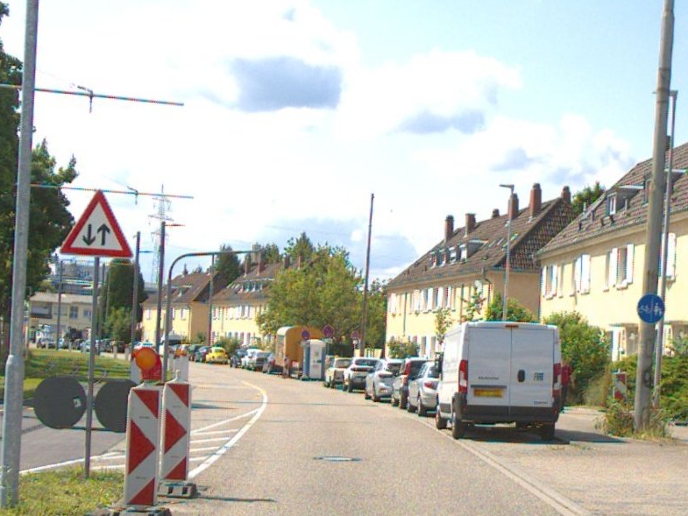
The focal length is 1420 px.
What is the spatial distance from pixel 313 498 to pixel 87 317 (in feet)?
12.3

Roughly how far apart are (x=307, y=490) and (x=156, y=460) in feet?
6.14

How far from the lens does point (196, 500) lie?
15.0 m

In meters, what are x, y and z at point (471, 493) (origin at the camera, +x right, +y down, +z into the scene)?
(1.49, 2.61, 16.32)

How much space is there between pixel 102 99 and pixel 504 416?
46.6 ft

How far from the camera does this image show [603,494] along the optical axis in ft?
54.7

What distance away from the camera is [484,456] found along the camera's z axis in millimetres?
22630

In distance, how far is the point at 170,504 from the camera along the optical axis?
14.8 meters

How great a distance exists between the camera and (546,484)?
17655 mm

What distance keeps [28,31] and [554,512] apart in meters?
6.84

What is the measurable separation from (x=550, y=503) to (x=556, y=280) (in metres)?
47.6

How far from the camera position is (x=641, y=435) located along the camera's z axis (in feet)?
91.7

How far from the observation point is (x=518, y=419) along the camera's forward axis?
27.1m

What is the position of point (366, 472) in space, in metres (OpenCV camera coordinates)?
(0.31, 2.76, 18.99)

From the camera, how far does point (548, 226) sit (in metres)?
78.4

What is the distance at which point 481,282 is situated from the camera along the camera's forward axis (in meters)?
78.2

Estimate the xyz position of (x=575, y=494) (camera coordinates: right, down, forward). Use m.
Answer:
(2.73, 2.65, 16.46)

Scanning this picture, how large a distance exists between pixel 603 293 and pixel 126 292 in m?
42.9
